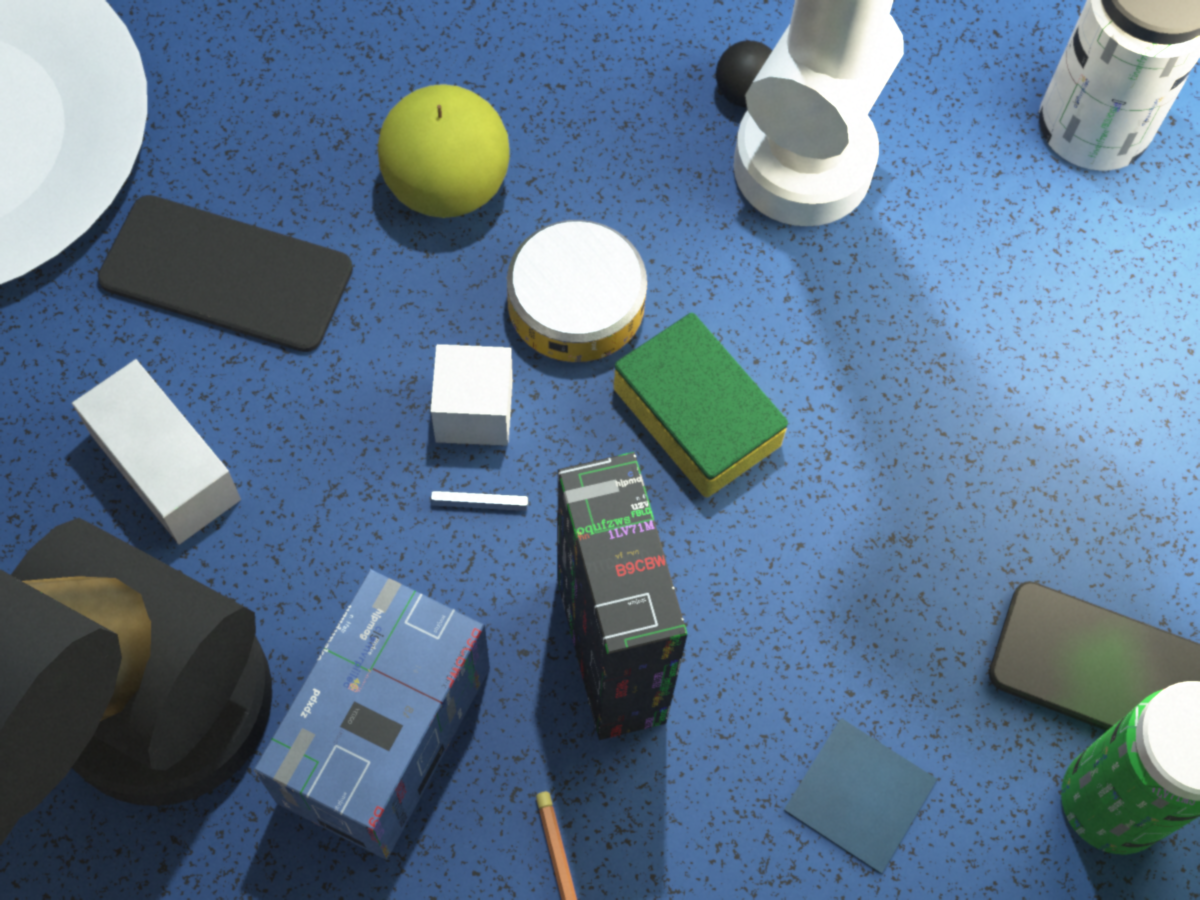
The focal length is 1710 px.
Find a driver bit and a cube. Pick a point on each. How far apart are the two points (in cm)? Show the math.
Driver bit: pixel (479, 500), depth ≈ 100.0 cm
Cube: pixel (472, 395), depth ≈ 98.8 cm
Difference in the image plane ≈ 6.1 cm
Depth difference = 100.0 - 98.8 = 1.2 cm
Straight-line distance = √(difference in the image plane² + depth difference²) = √(6.1² + 1.2²) = 6.2 cm
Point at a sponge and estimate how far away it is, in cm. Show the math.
Location: (699, 404)
Edges: (647, 341), (751, 465)
Size in pixels = √((751 - 647)² + (465 - 341)²) = 162 px
Physical size ≈ 9.7 cm
Distance from the camera = focal length × physical size / size in pixels = 1710 × 9.7 / 162 = 102.4 cm
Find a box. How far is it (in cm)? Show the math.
Location: (376, 714)
Edges: (315, 823), (434, 601)
Size in pixels = √((434 - 315)² + (823 - 601)²) = 252 px
Physical size ≈ 13.2 cm
Distance from the camera = focal length × physical size / size in pixels = 1710 × 13.2 / 252 = 89.6 cm
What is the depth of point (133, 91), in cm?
109.4
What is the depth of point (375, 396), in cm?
103.4
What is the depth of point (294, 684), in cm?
96.0
